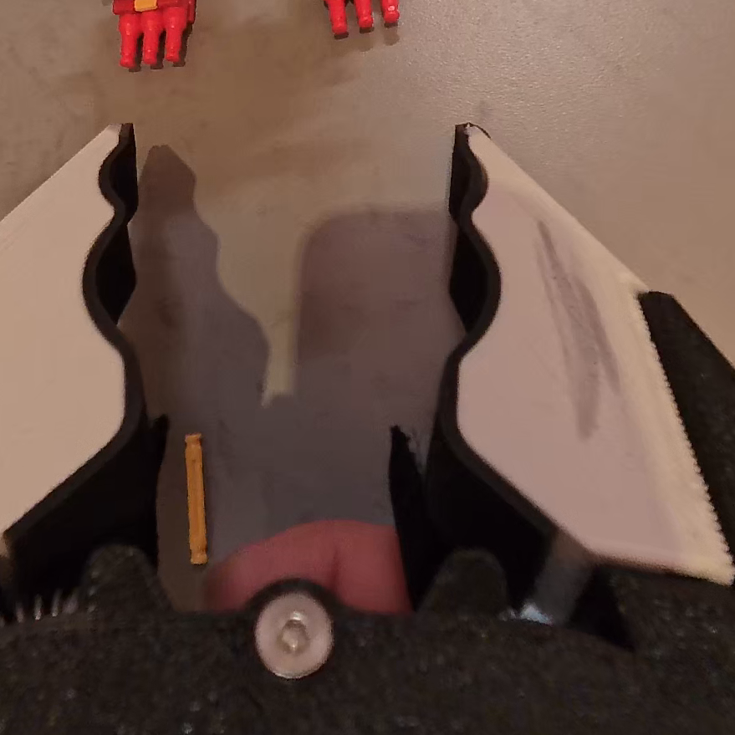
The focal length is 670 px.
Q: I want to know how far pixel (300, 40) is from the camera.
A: ~0.155 meters.
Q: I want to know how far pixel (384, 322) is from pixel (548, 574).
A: ~0.083 meters.
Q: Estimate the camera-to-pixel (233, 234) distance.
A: ~0.156 meters.
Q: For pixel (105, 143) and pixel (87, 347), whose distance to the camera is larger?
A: Pixel (105, 143).
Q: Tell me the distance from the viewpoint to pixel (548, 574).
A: ~0.075 meters.
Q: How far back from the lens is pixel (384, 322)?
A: ~0.151 meters.
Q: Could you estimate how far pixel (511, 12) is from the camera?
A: ~0.148 meters.
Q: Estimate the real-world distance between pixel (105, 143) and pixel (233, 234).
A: ~0.047 meters.
